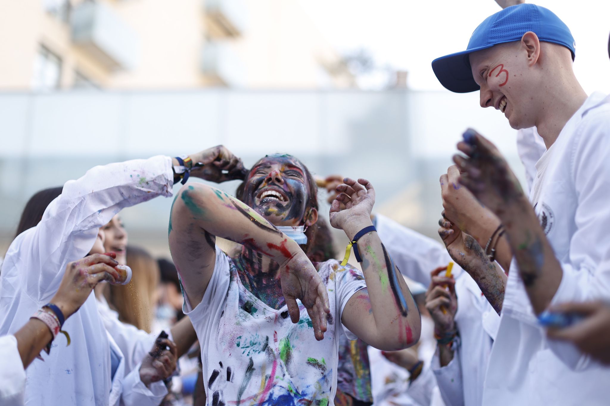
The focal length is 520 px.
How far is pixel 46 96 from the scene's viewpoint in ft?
21.3

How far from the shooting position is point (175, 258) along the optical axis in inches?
71.5

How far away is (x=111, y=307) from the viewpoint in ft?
11.3

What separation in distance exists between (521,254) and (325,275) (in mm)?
836

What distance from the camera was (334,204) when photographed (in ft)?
6.47

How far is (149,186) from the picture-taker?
2.24 meters

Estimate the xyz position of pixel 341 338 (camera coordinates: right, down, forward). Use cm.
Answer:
(19, 71, 272)

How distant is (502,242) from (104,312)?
2196 millimetres

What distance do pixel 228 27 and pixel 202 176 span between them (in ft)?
50.7

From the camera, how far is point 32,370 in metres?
2.06

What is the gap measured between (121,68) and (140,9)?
1639 millimetres

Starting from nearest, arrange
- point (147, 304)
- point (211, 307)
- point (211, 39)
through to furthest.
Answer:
point (211, 307), point (147, 304), point (211, 39)

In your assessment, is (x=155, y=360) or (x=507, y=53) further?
(x=155, y=360)

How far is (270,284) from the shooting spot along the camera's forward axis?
78.9 inches

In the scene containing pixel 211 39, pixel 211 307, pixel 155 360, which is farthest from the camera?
pixel 211 39

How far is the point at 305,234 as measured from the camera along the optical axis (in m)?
2.39

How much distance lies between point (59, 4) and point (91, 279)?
11.2 metres

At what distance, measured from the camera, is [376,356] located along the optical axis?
4.20 m

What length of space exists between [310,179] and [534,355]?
4.15 feet

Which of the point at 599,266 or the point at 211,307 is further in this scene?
the point at 211,307

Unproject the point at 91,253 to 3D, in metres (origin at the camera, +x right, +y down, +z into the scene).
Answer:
(-1.01, 0.24, 2.48)

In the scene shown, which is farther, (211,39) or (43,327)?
(211,39)

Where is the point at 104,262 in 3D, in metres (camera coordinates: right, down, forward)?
(-0.72, 0.22, 1.88)
